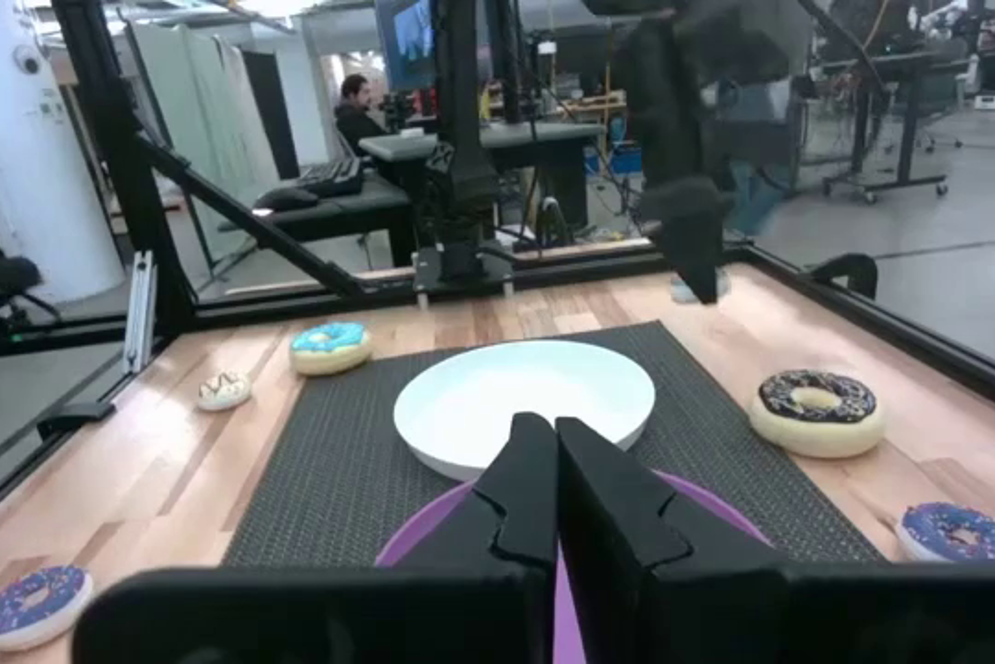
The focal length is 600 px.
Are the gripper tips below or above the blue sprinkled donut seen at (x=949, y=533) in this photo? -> Above
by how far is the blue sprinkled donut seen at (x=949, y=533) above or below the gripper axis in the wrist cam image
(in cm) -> 14.1 cm down
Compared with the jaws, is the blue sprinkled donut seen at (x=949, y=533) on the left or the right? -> Right
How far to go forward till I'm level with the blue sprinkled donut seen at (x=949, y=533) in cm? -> 14.7 cm
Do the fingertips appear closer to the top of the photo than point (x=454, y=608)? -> Yes
